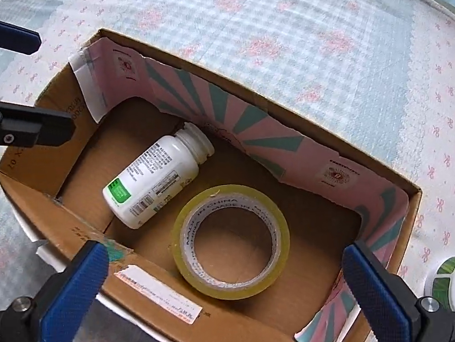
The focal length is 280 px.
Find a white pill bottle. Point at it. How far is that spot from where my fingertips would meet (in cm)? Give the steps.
Where the fingertips would meet: at (224, 241), depth ≈ 12.9 cm
White pill bottle: at (155, 181), depth ≈ 23.2 cm
Ahead = object depth - fingertip depth = 23.2 - 12.9 = 10.3 cm
Right of the fingertips ≈ -5.8 cm
Down from the fingertips ≈ -2.2 cm
Distance = √(ahead² + right² + down²) = √(10.3² + (-5.8)² + (-2.2)²) = 12.0 cm
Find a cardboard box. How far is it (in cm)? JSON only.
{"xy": [155, 286], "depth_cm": 19.2}
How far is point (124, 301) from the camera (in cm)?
15.2
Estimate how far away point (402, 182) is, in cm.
16.5
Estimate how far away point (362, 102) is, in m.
0.29
